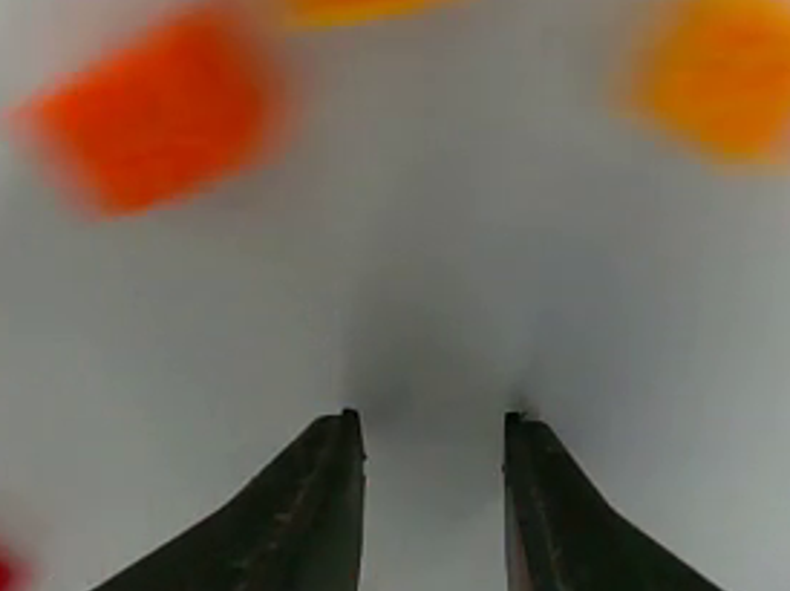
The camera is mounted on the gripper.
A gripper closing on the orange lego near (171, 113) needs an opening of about 0.7 inches.
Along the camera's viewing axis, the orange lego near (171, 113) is 4.7 inches out.
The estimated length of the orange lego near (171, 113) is 1.0 inches.
